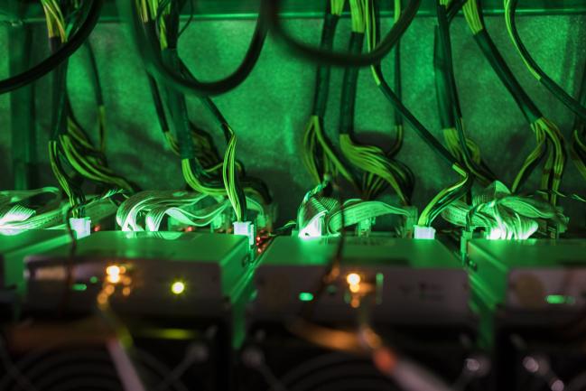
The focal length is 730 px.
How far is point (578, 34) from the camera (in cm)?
55.9
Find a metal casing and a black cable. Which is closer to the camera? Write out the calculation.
Metal casing: pixel (147, 273), depth ≈ 40.7 cm
Black cable: pixel (324, 69), depth ≈ 54.7 cm
Comparison: 40.7 < 54.7
Closer to the camera: metal casing
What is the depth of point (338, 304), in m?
0.400
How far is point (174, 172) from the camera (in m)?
0.592
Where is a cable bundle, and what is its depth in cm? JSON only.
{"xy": [172, 207], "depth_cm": 49.2}
